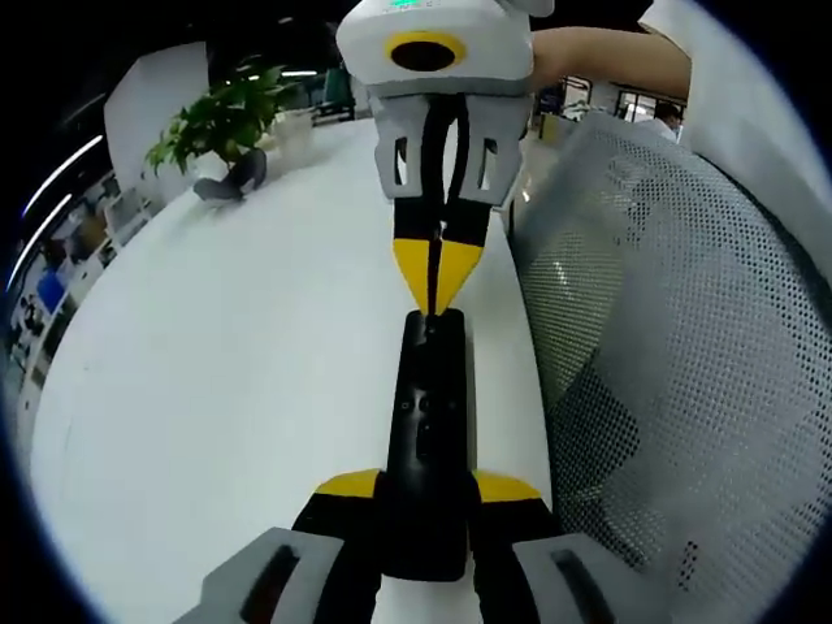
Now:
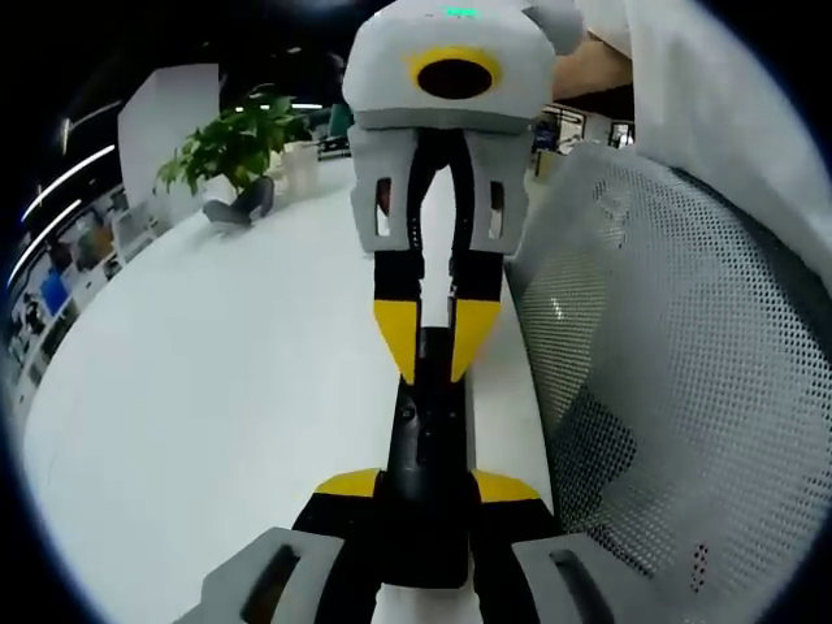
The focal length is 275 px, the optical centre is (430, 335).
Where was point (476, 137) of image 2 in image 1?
[475, 99]
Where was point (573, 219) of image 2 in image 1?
[581, 187]
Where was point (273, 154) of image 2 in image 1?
[264, 124]
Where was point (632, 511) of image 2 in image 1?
[631, 501]
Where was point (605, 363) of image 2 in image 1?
[610, 343]
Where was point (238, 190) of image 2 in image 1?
[229, 165]
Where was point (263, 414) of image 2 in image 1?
[259, 398]
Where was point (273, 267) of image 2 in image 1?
[267, 240]
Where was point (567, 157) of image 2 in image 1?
[574, 124]
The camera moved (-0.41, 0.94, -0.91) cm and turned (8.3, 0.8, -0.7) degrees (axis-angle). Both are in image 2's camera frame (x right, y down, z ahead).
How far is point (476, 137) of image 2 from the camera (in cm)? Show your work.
Match in image 1: (475, 99)
Lens distortion: too large to triangulate
Depth ~ 10.3 cm
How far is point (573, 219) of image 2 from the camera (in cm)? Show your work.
Match in image 1: (581, 187)
Lens distortion: too large to triangulate
Depth ~ 20.0 cm
